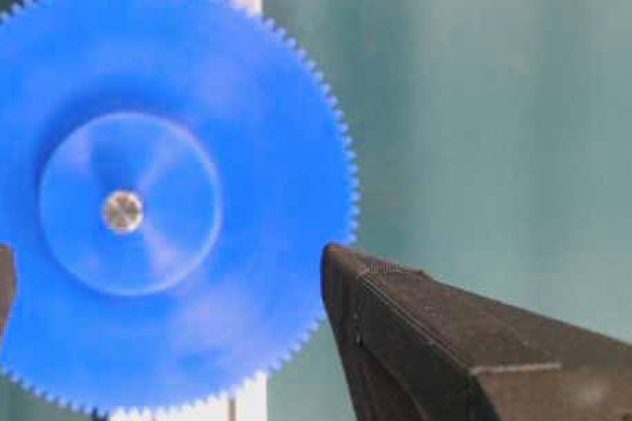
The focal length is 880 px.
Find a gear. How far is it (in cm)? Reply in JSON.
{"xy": [131, 131], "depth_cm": 28.3}
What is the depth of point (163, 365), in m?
0.299
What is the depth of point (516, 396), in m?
0.087
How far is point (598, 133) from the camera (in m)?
0.330
